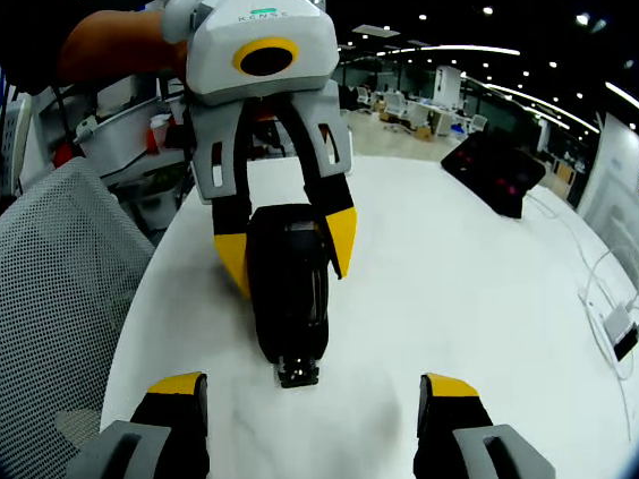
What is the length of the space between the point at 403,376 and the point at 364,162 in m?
0.435

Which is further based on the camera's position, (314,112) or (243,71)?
(314,112)

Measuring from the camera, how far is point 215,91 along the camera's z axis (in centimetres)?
9.9

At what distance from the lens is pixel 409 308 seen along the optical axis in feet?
0.622

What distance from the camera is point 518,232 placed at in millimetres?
295

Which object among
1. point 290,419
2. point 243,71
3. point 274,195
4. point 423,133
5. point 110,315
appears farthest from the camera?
point 423,133

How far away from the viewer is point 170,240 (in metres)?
0.263

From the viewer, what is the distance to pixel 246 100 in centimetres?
12.5

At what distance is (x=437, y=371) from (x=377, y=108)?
16.118ft

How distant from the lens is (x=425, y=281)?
0.216 meters

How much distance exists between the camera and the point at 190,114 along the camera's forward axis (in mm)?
121

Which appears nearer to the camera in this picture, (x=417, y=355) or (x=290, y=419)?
(x=290, y=419)

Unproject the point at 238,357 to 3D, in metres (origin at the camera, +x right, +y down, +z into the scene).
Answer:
(-0.058, 0.083, 0.149)

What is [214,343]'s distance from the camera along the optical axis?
156 millimetres

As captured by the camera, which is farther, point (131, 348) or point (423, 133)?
point (423, 133)

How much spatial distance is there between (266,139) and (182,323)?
3.398ft

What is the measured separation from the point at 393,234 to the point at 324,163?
0.167m

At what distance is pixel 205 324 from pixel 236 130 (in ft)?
0.479

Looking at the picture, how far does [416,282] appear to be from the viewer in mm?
215

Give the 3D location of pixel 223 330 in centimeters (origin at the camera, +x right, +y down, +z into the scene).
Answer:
(-7.5, 7.0, 16.7)

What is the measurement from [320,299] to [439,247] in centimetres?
19.5

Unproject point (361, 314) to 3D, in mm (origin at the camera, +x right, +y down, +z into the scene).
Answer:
(35, 61, 188)

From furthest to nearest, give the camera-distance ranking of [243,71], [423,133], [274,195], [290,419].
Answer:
[423,133]
[274,195]
[290,419]
[243,71]
